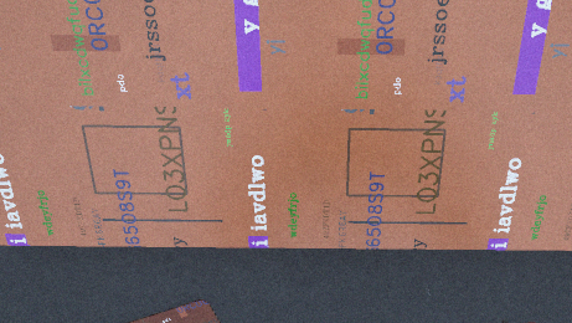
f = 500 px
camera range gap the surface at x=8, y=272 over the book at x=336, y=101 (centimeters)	6
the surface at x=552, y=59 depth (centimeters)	13
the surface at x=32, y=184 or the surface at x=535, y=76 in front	surface at x=535, y=76
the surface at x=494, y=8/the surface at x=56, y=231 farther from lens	surface at x=56, y=231
